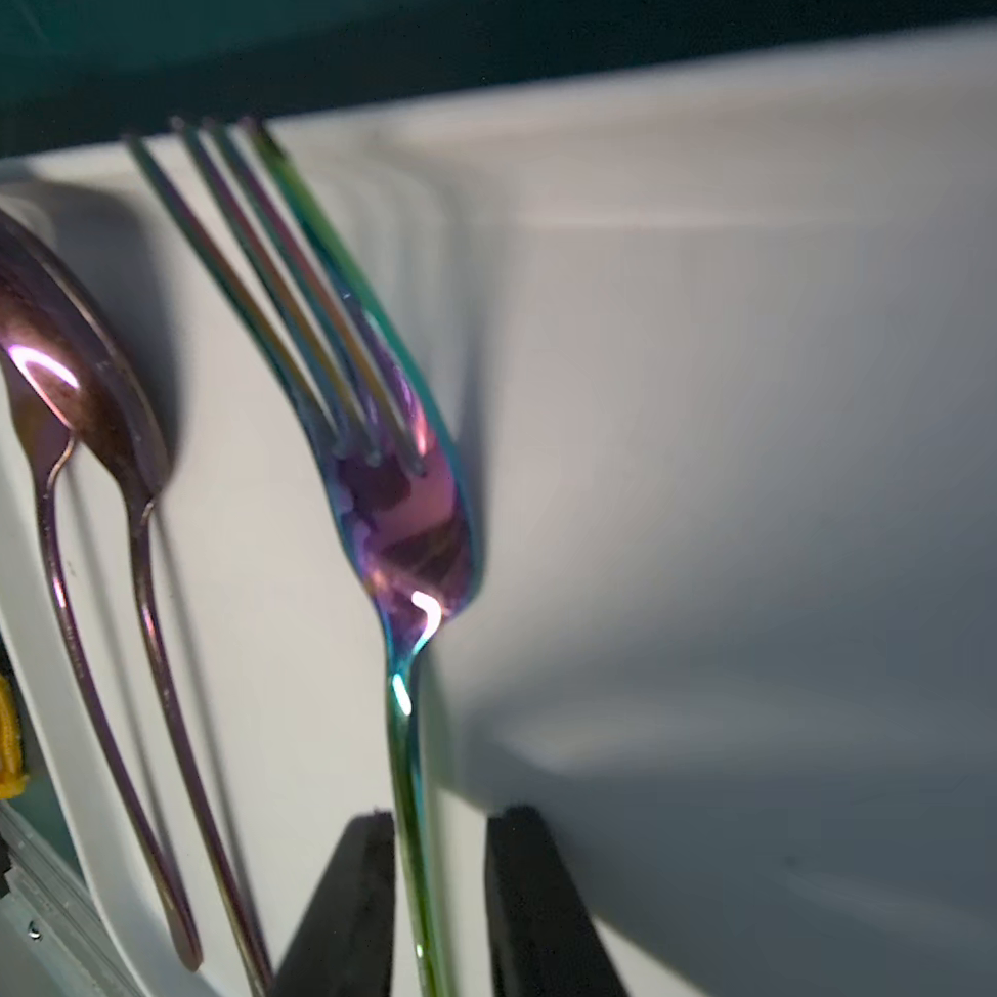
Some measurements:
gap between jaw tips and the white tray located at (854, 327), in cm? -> Distance from the claw tips to the white tray is estimated at 7.9 centimetres.
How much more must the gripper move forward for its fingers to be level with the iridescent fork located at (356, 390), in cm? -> In the gripper's forward direction, the gap from the tips to the iridescent fork located at (356, 390) measures 1.4 centimetres.
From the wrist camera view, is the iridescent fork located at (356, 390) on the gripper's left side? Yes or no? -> yes
